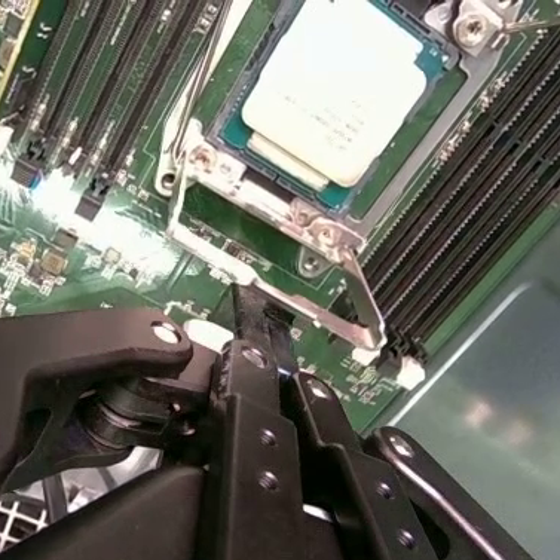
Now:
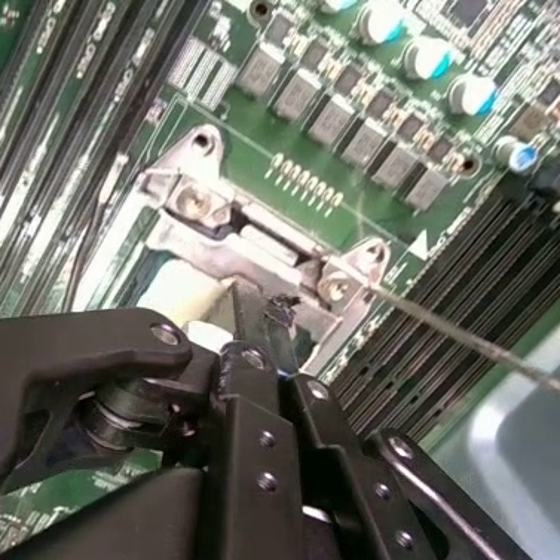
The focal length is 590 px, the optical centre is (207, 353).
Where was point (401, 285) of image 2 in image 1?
[531, 35]
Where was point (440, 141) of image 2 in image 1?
out of view
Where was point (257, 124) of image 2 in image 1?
out of view
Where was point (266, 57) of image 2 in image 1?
out of view
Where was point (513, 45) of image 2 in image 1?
out of view
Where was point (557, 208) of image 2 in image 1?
out of view
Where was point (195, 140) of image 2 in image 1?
out of view
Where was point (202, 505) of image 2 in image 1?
on the gripper
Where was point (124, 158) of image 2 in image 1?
out of view
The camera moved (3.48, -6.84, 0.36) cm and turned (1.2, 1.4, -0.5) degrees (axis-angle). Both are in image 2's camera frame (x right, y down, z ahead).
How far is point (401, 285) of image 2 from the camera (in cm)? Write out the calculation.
In image 1: (531, 35)
Lens distortion: too large to triangulate
Depth by eye ~ 16.9 cm
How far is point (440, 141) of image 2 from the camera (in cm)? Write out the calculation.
In image 1: out of view, so can't triangulate
Depth by eye ~ 14.8 cm
